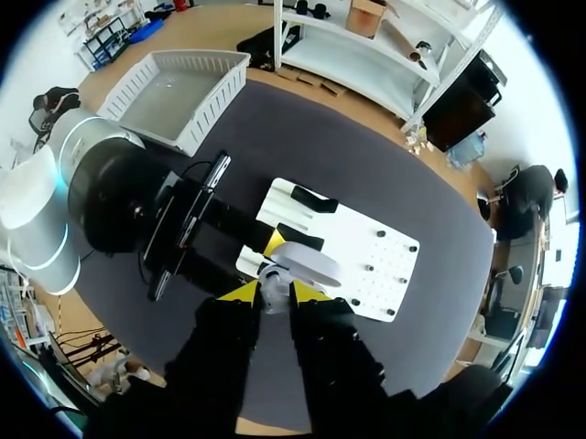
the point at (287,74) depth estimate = 48.4 in.
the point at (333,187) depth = 12.4 in.
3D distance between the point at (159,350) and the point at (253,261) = 10.7 in.
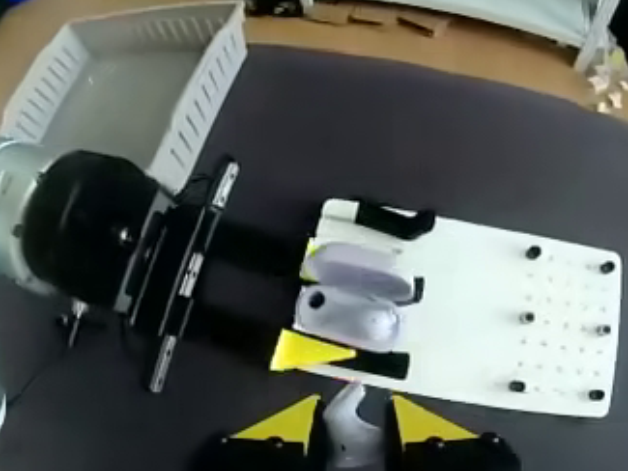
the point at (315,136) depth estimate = 16.5 in.
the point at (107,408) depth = 13.9 in.
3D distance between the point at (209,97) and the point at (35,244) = 12.6 in.
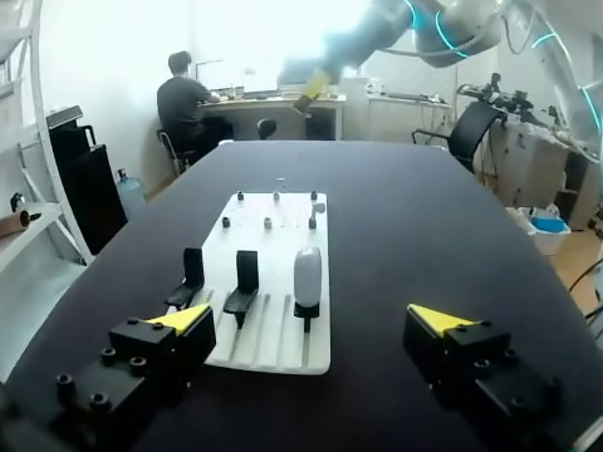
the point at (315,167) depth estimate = 21.7 in.
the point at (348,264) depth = 11.5 in.
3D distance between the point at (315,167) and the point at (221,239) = 11.5 in.
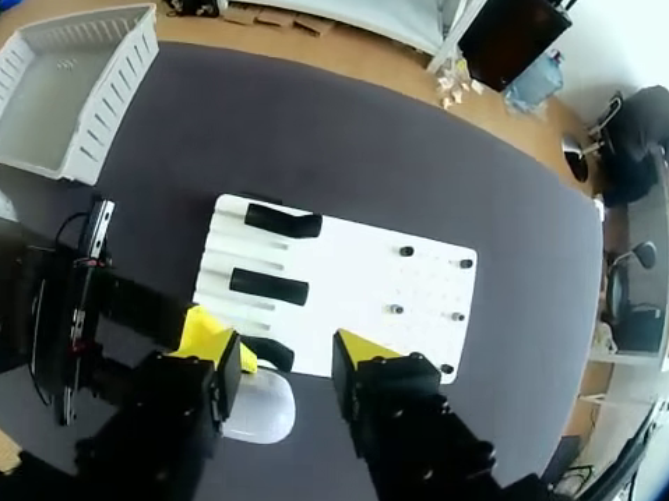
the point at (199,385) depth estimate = 2.8 in.
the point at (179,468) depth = 1.8 in.
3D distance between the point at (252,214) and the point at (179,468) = 9.0 in.
